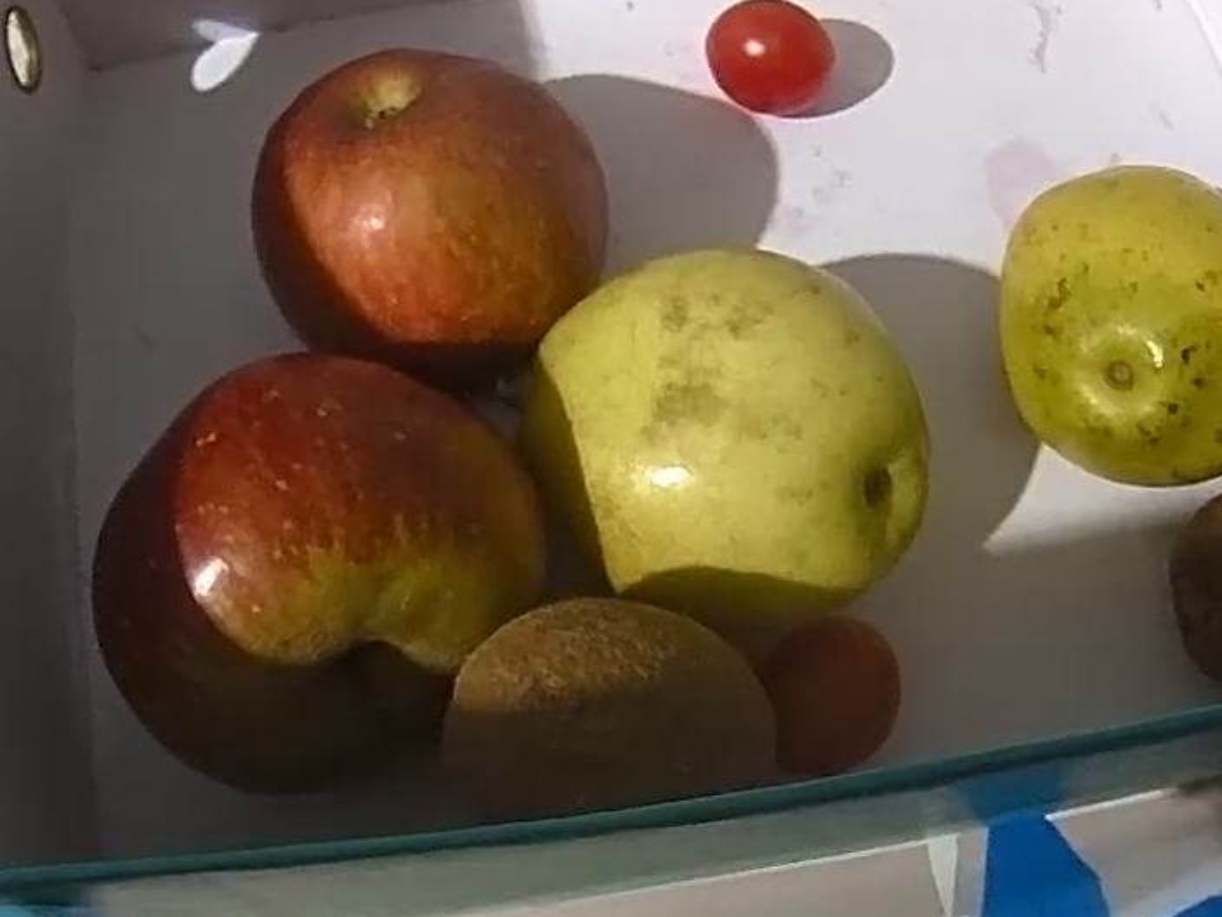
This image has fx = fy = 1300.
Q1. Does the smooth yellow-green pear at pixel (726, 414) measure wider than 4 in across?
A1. no

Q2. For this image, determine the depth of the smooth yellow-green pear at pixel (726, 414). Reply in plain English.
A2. From the lens, the smooth yellow-green pear at pixel (726, 414) is about 18.4 cm away.

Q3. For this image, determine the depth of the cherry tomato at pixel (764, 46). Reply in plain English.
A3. The cherry tomato at pixel (764, 46) sits 24.5 cm from the camera.

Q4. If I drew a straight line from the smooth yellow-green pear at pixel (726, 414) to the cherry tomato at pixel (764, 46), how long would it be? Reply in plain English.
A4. The straight-line distance between the smooth yellow-green pear at pixel (726, 414) and the cherry tomato at pixel (764, 46) is 10.9 cm.

